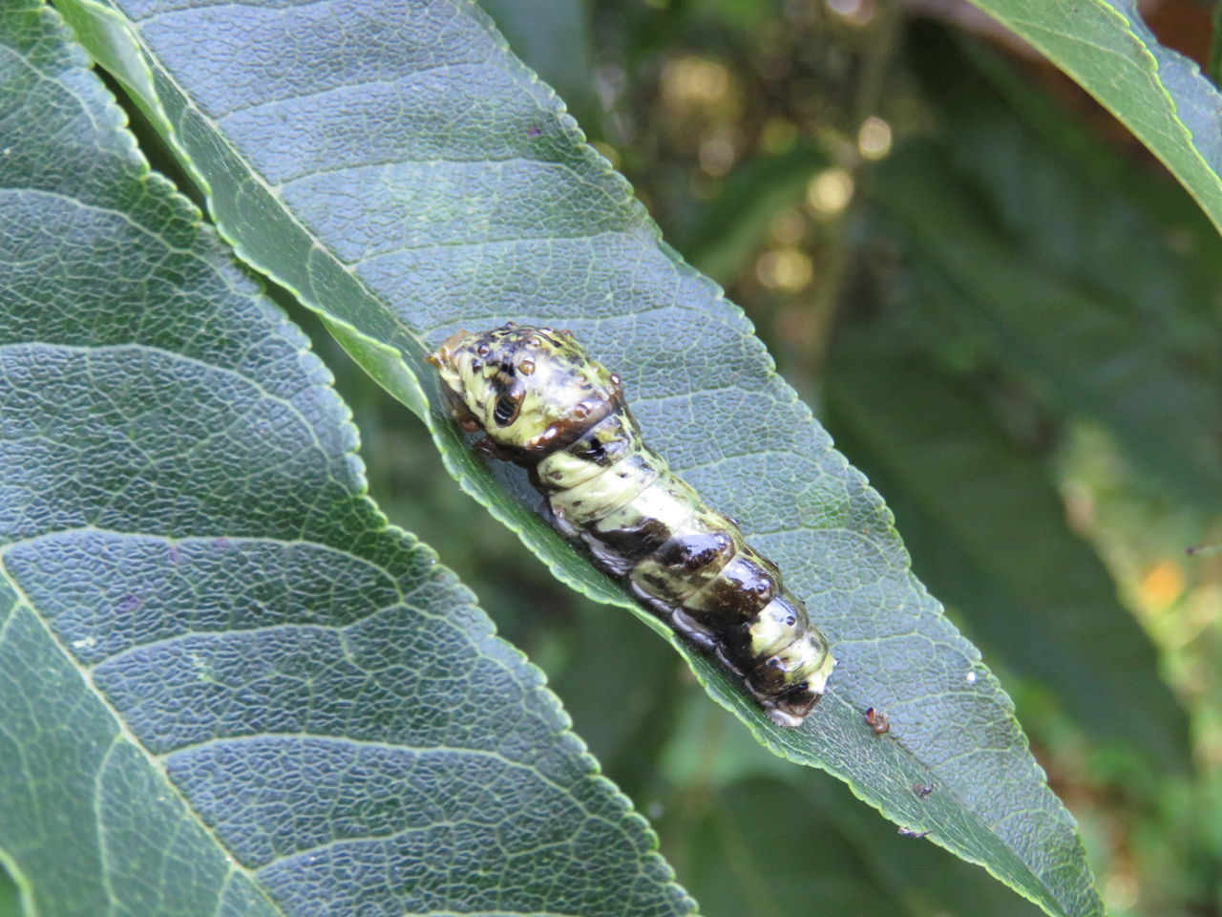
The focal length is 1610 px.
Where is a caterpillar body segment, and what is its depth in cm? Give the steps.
Location: (634, 506)
Opposite edges: (462, 334), (817, 697)
Apparent size = √((817 − 462)² + (697 − 334)²) = 508 px
Physical size ≈ 3.0 cm
Distance = focal length × physical size ÷ apparent size = 1610 × 3.0 ÷ 508 = 9.5 cm
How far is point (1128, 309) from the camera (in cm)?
14.3
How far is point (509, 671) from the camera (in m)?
0.084
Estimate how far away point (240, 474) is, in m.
0.083
